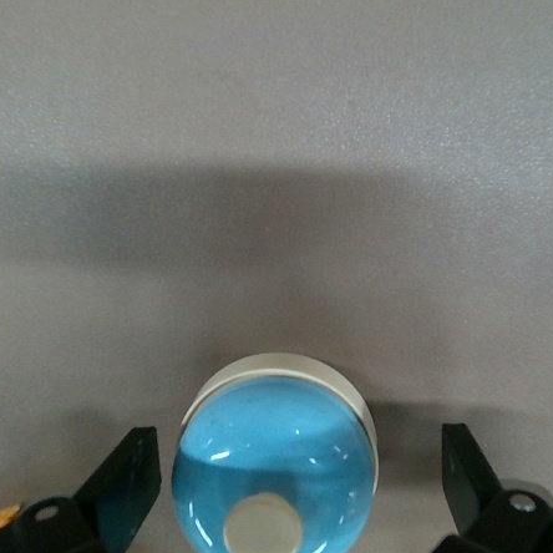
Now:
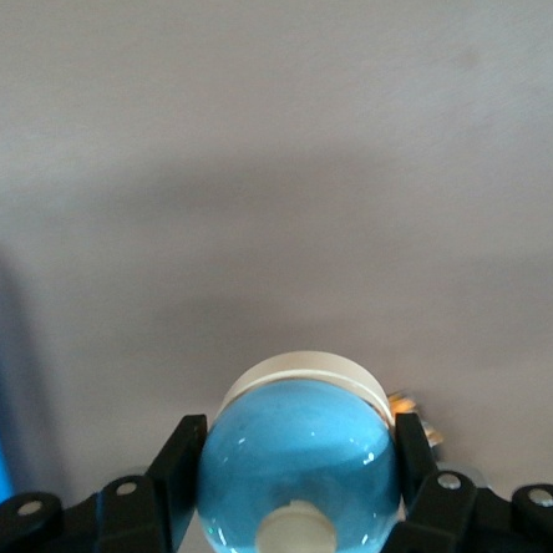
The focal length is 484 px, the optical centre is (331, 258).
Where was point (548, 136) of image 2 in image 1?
[344, 115]
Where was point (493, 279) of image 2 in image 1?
[220, 345]
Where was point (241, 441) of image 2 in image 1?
moved
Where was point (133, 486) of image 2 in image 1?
on the gripper
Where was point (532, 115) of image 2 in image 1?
[320, 72]
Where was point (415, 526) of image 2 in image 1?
on the gripper
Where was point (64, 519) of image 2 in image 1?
on the gripper
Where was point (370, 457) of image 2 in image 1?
moved
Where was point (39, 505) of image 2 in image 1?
on the gripper
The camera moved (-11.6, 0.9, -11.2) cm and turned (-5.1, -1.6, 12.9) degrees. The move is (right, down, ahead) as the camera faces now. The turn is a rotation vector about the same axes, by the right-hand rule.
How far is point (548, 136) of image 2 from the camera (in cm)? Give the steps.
Match in image 1: (344, 115)
Lens distortion: small
With the camera's turn undone = (344, 115) rotated by (5.1, 1.6, -12.9) degrees = (320, 66)
Shift in x = 320 − 548 = -228 px
Pixels from centre = 320 − 331 = -11 px
Depth = (focal length × move right − pixels from centre × move ahead) / shift = (484 × (-11.6) − (-11) × (-11.2)) / (-228) = (-5614.4 − 123.2) / (-228) = -5737.6 / (-228) = 25.2 cm
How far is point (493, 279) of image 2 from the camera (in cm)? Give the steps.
Match in image 1: (220, 345)
Lens distortion: small
With the camera's turn undone = (220, 345) rotated by (5.1, 1.6, -12.9) degrees = (252, 322)
Shift in x = 252 − 493 = -241 px
Pixels from centre = 252 − 331 = -79 px
Depth = (focal length × move right − pixels from centre × move ahead) / shift = (484 × (-11.6) − (-79) × (-11.2)) / (-241) = (-5614.4 − 884.8) / (-241) = -6499.2 / (-241) = 27.0 cm
